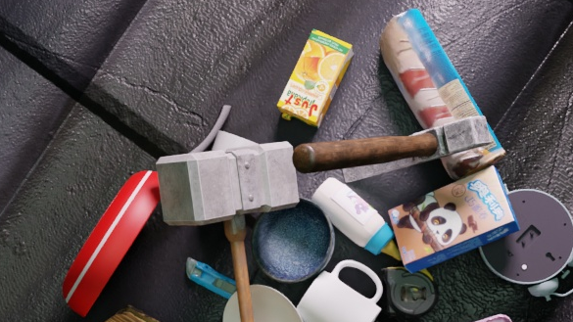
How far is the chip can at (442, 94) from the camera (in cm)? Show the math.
Edges: (391, 17), (483, 170)
True span parallel to the image plane ≈ 23.5 cm
Span in the image = √((483 - 391)² + (170 - 17)²) = 179 px
Focal length ≈ 900 px
Distance from the camera = focal length · true span / span in the image = 900 · 23.5 / 179 = 118.2 cm
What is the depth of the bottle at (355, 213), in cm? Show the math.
Edges: (317, 187), (399, 258)
True span parallel to the image plane ≈ 14.5 cm
Span in the image = √((399 - 317)² + (258 - 187)²) = 108 px
Distance from the camera = focal length · true span / span in the image = 900 · 14.5 / 108 = 120.8 cm
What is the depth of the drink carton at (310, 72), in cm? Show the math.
Edges: (330, 35), (289, 119)
True span parallel to the image plane ≈ 12.9 cm
Span in the image = √((330 - 289)² + (119 - 35)²) = 93 px
Distance from the camera = focal length · true span / span in the image = 900 · 12.9 / 93 = 124.8 cm
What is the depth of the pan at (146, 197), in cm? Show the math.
Edges: (228, 104), (75, 312)
True span parallel to the image plane ≈ 34.0 cm
Span in the image = √((228 - 75)² + (312 - 104)²) = 258 px
Distance from the camera = focal length · true span / span in the image = 900 · 34.0 / 258 = 118.6 cm
